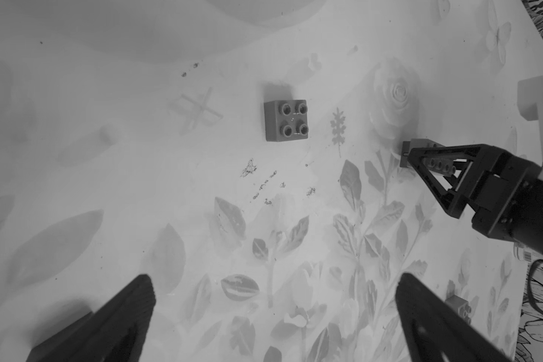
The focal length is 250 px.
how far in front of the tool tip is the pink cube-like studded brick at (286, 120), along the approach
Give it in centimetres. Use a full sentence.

The gripper's remaining advance to be level with the pink cube-like studded brick at (286, 120) is 12.9 cm.

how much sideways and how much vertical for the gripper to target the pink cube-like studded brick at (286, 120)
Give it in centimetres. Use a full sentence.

Lining the jaws up with the pink cube-like studded brick at (286, 120) requires a translation of 0.7 cm to the right and 1.4 cm up.

